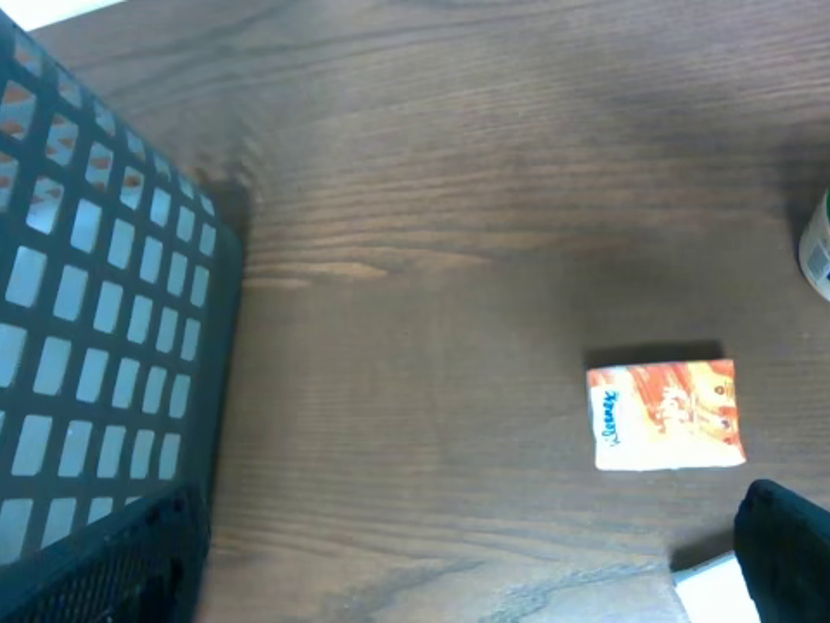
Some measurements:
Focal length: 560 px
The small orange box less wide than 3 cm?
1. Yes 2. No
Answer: 2
